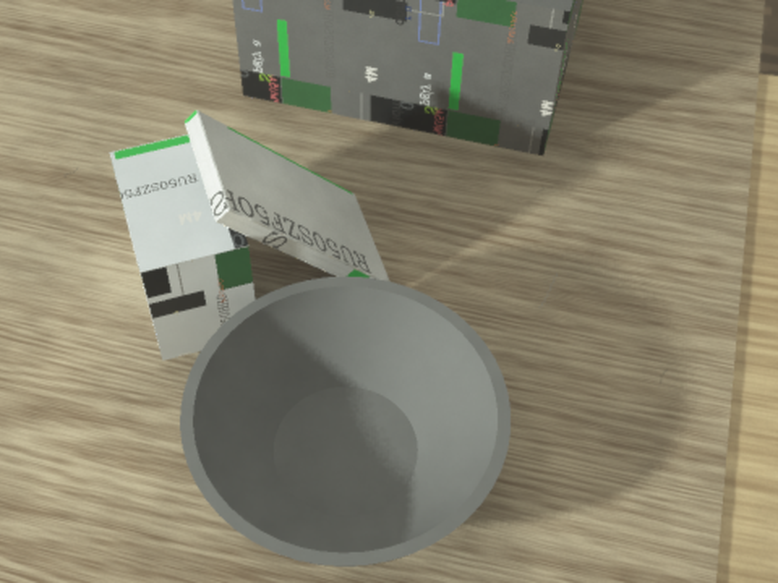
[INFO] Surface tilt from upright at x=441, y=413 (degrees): 50 degrees
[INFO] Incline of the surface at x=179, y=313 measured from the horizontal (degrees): 90 degrees
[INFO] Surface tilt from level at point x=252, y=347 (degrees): 51 degrees
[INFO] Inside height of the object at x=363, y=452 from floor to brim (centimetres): 2.8cm
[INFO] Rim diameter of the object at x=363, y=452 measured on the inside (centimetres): 10.4cm
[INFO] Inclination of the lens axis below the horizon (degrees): 55 degrees
